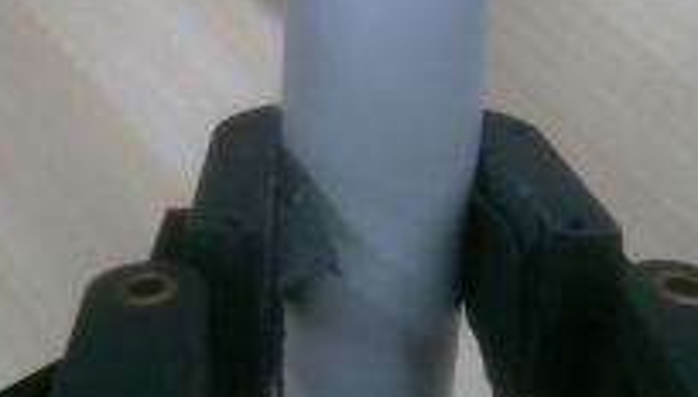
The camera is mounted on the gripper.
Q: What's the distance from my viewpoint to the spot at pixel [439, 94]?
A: Roughly 8.2 cm
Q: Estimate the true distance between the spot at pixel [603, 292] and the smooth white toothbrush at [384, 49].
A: Roughly 3.2 cm
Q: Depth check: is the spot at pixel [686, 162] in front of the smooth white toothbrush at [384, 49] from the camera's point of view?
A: No
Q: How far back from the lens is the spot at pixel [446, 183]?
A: Roughly 8.6 cm
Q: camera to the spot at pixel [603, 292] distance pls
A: Roughly 7.4 cm
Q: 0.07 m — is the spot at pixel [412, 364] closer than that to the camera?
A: No
